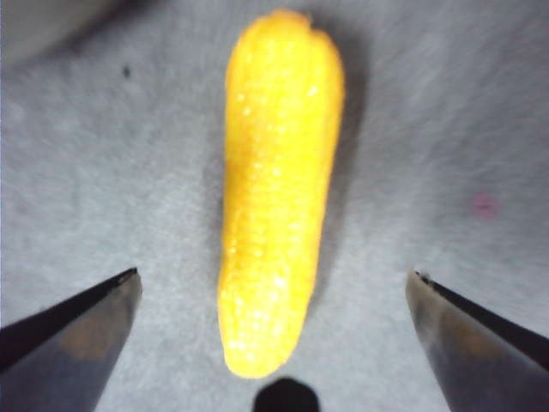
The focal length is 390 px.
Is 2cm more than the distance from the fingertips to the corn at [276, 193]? Nope
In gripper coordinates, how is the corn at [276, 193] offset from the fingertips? Left 0.2cm, up 2.6cm, forward 1.5cm
